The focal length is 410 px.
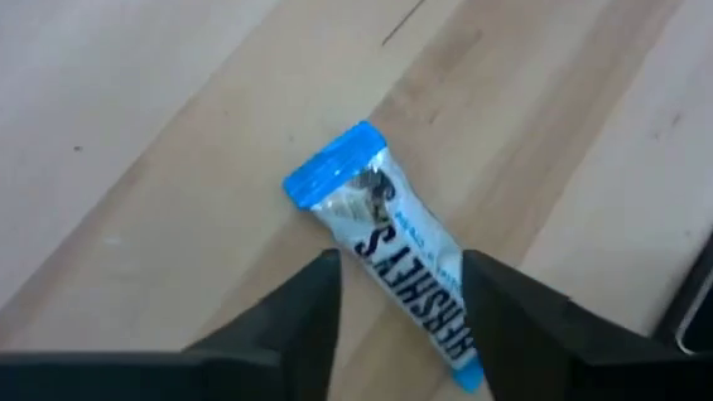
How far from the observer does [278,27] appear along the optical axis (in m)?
0.128

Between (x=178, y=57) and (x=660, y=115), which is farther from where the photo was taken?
(x=660, y=115)

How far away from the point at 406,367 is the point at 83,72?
0.438 feet

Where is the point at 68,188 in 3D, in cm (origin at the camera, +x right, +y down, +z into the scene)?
(-8.1, -0.3, 11.6)

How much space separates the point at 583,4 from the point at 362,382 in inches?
6.27

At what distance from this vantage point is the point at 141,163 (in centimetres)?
12.0

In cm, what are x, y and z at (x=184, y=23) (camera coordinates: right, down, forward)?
(-5.1, -5.3, 12.2)

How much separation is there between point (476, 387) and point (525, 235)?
0.055 meters

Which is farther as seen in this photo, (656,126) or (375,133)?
(656,126)

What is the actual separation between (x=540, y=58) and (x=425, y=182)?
64 mm

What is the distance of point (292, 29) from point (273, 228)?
6.3cm

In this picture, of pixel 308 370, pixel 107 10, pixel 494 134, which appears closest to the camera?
pixel 308 370

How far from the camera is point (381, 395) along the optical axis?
135 millimetres

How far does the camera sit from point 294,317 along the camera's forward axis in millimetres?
69

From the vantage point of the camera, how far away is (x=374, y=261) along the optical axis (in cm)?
12.5

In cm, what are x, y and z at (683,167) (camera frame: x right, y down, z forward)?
(13.2, -1.3, 16.0)

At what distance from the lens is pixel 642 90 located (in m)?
0.157

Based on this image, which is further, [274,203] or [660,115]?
[660,115]

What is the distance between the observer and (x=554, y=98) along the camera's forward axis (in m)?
0.148

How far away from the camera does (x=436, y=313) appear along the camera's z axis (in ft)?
0.416

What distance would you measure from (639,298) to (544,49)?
0.102 metres

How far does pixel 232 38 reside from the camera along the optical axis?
12.5cm

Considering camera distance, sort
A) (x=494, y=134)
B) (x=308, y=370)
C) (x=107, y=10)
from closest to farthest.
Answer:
(x=308, y=370) < (x=107, y=10) < (x=494, y=134)
